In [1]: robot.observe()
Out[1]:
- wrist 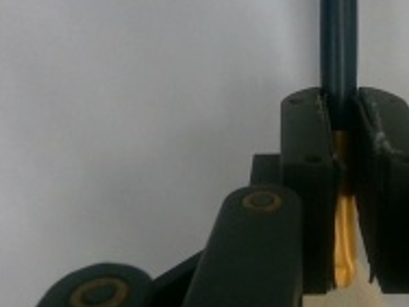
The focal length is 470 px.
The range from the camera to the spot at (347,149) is 4 inches.
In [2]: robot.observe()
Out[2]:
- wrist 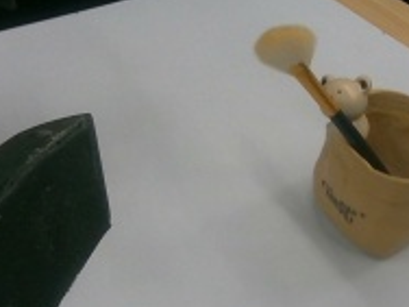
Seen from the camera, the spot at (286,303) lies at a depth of 11 inches.
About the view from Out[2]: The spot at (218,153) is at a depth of 14 inches.
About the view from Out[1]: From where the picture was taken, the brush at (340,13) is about 3 inches away.
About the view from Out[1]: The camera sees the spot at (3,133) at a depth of 5 inches.
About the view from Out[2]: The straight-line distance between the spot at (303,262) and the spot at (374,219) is 2 inches.
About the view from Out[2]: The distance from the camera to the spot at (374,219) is 10 inches.
